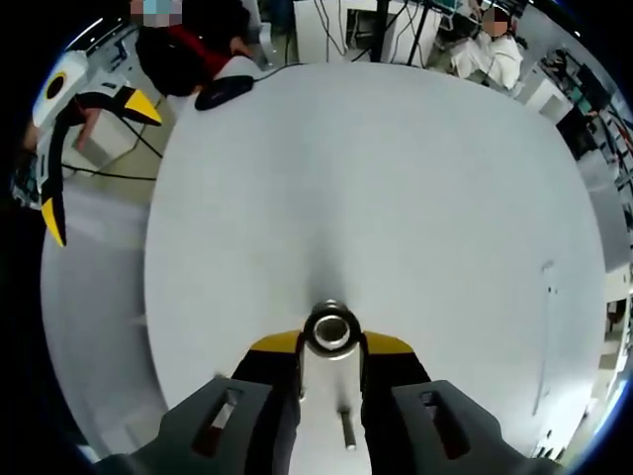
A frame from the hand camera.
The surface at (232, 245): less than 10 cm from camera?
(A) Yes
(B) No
B
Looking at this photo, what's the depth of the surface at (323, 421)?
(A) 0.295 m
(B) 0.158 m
B
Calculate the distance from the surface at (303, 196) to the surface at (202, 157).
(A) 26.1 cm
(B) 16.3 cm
B
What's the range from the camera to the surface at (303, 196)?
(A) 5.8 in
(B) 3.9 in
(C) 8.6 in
C
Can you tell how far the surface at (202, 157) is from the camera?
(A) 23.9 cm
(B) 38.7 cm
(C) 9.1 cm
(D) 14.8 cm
A
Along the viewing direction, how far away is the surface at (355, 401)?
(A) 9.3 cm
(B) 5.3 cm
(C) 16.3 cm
C
